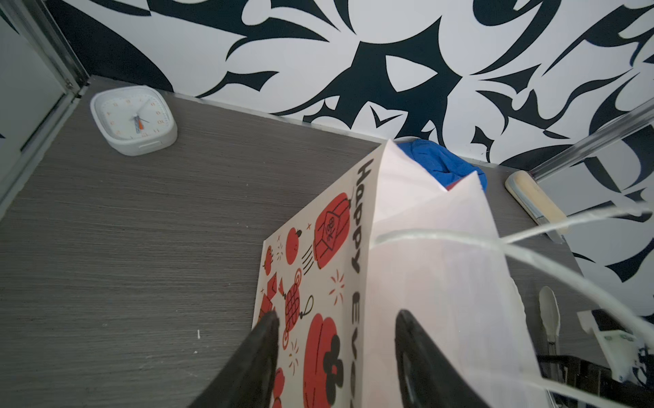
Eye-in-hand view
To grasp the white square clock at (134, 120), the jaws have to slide left.
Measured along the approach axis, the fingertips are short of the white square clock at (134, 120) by 11.9 in.
